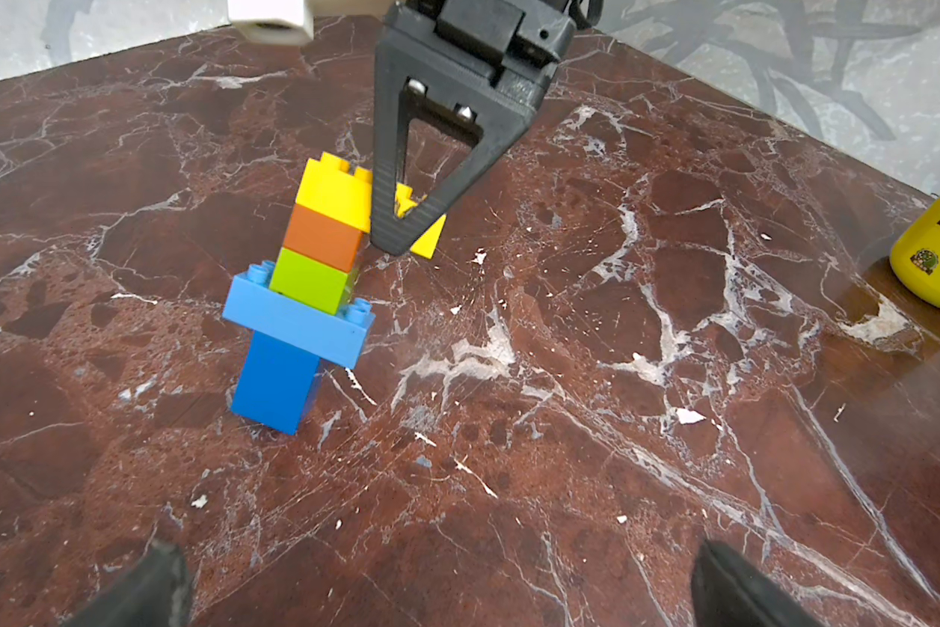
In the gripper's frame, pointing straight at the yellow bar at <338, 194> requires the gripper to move up.
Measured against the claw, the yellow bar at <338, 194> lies left.
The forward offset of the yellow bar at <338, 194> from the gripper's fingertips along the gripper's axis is 14.8 cm.
